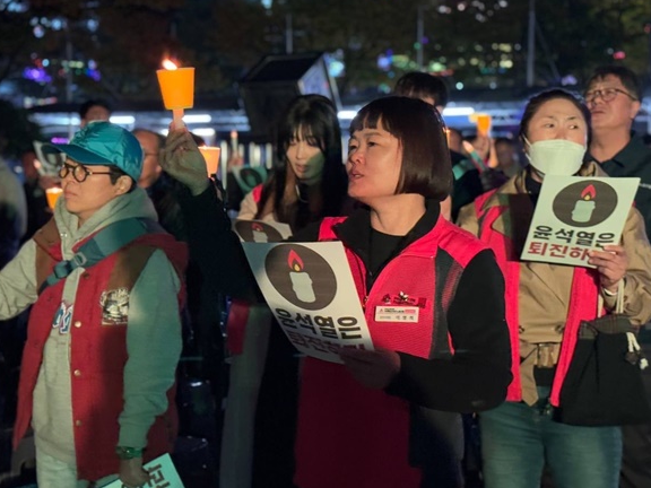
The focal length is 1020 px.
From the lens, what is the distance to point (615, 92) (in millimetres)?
5315

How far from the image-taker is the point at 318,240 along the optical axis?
317cm

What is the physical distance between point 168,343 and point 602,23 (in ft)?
117

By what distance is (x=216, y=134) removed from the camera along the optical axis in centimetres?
1835

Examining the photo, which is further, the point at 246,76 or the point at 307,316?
the point at 246,76

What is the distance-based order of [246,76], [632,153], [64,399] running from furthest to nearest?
[246,76] > [632,153] > [64,399]

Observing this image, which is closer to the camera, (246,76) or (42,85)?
(246,76)

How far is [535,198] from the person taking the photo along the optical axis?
161 inches

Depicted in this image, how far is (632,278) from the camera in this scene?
384 centimetres

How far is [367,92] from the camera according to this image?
38.0 metres

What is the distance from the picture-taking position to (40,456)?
13.1ft

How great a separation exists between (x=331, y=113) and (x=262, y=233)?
28.6 inches

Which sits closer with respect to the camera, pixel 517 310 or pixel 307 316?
pixel 307 316

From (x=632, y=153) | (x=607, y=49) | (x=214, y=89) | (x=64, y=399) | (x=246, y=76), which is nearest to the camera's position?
(x=64, y=399)

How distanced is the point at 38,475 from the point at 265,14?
39.3m

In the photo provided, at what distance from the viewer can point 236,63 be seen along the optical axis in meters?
44.9

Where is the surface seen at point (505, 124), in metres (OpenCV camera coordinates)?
(5.35, -3.54, 30.32)

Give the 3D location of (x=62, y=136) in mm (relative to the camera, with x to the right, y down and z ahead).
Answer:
(-9260, -3804, 36009)

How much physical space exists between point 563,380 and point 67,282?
1.92m

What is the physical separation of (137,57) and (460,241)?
3262cm

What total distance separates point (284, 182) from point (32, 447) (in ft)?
9.05

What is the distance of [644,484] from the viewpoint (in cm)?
504

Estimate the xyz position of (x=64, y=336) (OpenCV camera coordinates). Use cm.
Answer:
(-98, 35, 387)
